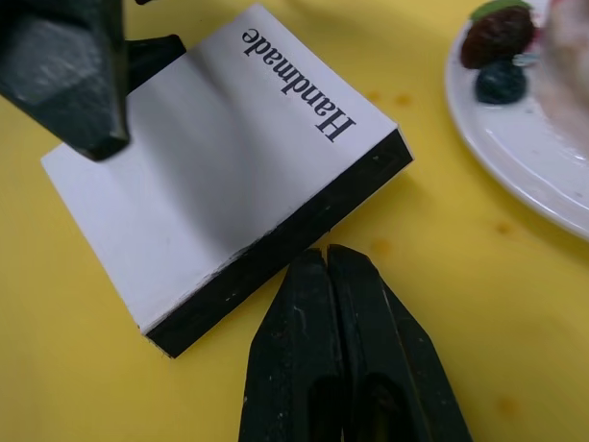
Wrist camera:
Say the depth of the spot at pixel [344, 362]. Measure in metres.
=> The spot at pixel [344, 362] sits about 0.062 metres away.
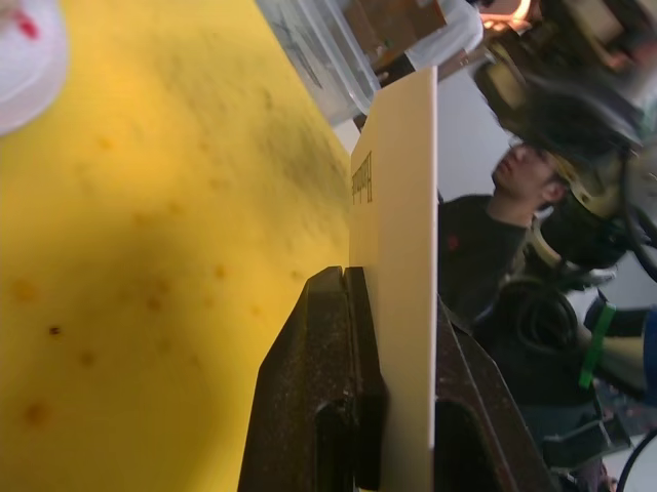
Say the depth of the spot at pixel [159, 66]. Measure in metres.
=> The spot at pixel [159, 66] sits about 0.217 metres away.
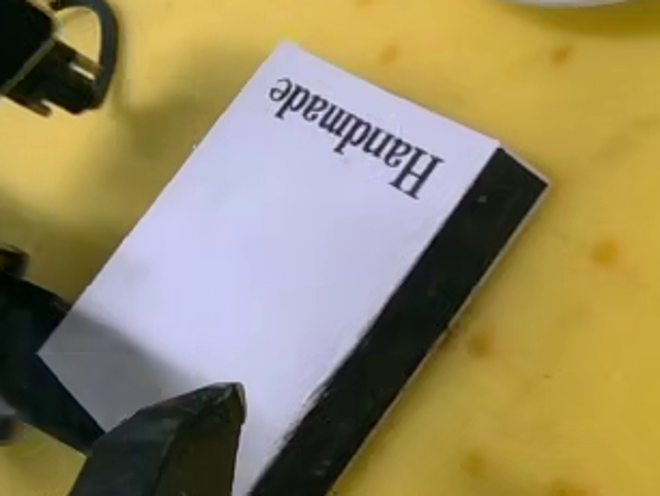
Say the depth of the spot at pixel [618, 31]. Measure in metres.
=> The spot at pixel [618, 31] sits about 0.150 metres away.
